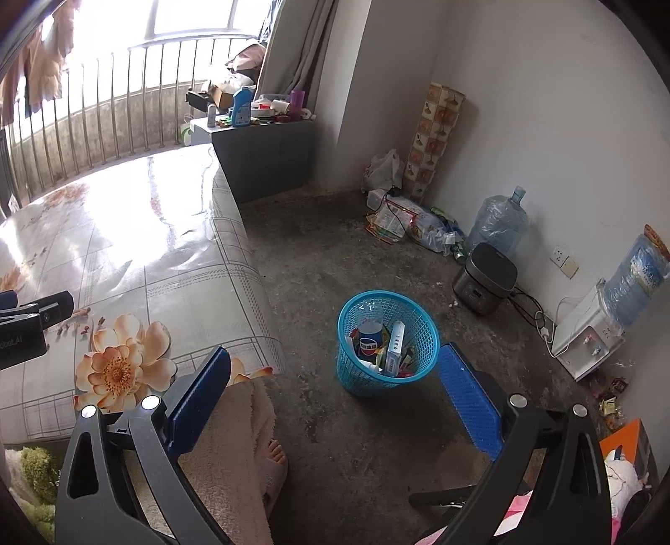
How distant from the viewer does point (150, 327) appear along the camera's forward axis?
0.20m

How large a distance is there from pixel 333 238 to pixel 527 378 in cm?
105.9

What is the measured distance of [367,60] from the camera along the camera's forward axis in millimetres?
932

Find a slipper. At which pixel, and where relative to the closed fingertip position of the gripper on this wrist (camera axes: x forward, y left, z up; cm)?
(272,465), offset (30.8, 13.2, -37.1)

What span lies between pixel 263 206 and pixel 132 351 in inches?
45.77

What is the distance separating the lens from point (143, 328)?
193mm

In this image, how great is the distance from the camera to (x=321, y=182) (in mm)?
1424

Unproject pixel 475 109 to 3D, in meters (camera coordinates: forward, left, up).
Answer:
(1.054, -0.798, 0.945)

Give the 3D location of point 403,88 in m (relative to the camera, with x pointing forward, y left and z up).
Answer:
(1.140, -0.399, 1.076)

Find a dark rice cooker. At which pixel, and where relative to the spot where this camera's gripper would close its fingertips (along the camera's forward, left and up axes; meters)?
[486, 279], offset (0.729, -0.583, 0.029)

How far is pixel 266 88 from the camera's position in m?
1.14

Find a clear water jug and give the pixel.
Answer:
(498,222)

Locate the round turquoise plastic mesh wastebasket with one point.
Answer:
(356,377)

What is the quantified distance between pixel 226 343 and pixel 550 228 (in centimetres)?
146.8

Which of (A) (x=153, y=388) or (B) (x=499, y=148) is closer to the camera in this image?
(A) (x=153, y=388)

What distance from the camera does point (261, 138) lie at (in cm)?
104.1

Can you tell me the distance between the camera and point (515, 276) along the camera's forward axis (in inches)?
35.33

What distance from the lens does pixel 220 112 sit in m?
1.28

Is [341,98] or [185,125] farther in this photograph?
[185,125]

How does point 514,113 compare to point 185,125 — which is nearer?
point 514,113

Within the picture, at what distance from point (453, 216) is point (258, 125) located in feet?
4.02
